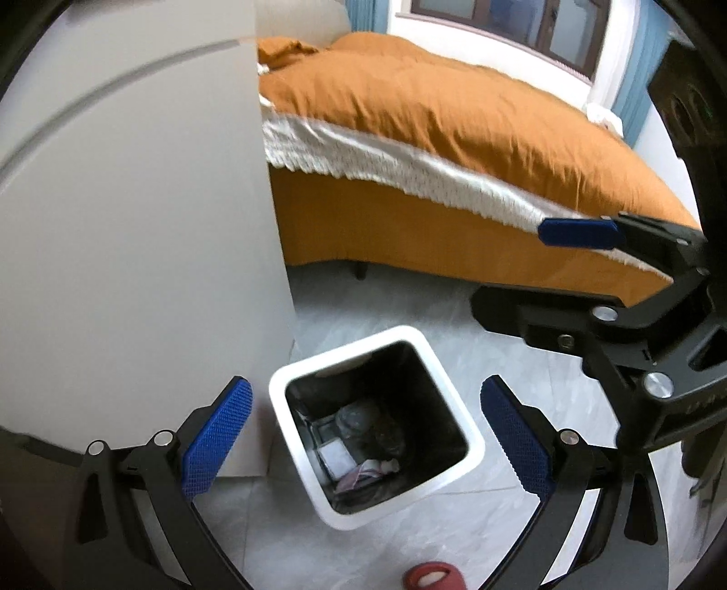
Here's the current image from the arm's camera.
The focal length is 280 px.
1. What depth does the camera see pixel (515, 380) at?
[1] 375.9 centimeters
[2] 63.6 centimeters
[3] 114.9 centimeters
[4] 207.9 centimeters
[2] 63.6 centimeters
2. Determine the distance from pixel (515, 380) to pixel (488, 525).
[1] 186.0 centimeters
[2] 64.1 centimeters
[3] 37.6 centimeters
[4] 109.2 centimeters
[3] 37.6 centimeters
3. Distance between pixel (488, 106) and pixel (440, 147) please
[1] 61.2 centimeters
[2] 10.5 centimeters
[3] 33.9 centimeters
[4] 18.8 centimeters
[4] 18.8 centimeters
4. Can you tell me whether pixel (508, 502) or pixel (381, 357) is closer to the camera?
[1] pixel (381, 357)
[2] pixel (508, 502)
[1] pixel (381, 357)
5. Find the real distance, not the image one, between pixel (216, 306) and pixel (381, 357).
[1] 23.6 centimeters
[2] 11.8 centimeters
[1] 23.6 centimeters
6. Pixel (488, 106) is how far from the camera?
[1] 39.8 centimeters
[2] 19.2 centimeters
[1] 39.8 centimeters
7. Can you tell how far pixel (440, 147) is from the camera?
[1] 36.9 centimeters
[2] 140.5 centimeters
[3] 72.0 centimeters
[1] 36.9 centimeters
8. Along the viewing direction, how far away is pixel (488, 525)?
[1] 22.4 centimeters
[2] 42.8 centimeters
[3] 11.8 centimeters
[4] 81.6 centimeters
[2] 42.8 centimeters
